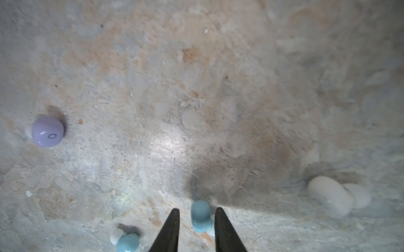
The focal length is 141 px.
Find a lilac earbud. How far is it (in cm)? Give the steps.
Position in the image: (47, 131)
Endpoints: (45, 147), (50, 116)
Size in pixels = sqrt((50 - 45)^2 + (147 - 116)^2) = 31 px
Actual size: about 2.1 cm
Distance from the camera = focal length * actual size / size in pixels = 141 * 2.1 / 31 = 9.6 cm
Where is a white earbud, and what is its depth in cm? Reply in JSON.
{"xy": [329, 196], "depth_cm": 7.1}
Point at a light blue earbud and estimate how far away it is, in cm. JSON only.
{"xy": [200, 215], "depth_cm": 9.7}
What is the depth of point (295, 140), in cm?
7.8
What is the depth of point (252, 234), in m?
0.108
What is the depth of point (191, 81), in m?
0.077
